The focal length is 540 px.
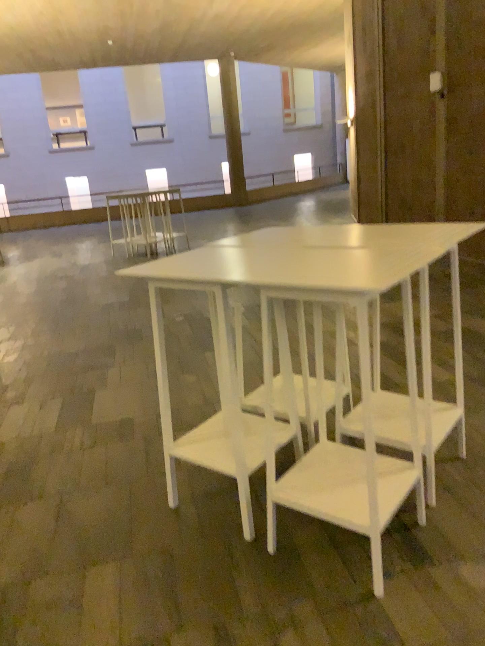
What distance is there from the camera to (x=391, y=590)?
6.45 feet

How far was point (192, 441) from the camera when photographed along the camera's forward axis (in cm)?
256

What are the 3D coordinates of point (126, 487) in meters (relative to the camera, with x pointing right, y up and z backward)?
(-0.60, -0.89, -2.80)

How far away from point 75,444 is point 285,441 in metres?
1.40

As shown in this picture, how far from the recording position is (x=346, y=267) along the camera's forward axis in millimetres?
1936

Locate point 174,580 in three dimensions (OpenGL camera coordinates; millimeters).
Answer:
(-265, -1047, -2121)

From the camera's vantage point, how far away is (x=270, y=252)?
2.32 m

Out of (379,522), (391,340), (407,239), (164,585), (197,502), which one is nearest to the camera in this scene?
(379,522)

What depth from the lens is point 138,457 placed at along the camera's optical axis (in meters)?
3.08

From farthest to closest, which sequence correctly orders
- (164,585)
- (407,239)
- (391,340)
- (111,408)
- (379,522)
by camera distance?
(391,340), (111,408), (407,239), (164,585), (379,522)

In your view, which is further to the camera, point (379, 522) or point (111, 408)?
point (111, 408)

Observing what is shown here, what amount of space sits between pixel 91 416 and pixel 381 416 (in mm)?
1991

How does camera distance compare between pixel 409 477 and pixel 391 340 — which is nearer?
pixel 409 477

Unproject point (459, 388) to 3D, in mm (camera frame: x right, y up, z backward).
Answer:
(1153, -384, -2832)

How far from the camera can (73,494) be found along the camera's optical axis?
278 cm

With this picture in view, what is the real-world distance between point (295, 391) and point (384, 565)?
869mm

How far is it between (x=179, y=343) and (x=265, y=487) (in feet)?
9.00

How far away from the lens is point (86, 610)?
2010 mm

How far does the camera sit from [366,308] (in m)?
1.72

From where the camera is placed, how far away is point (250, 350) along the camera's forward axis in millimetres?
4426

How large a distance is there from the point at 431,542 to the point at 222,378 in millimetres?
1139

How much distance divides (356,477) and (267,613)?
2.02 feet

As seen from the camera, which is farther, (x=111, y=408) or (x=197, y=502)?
(x=111, y=408)
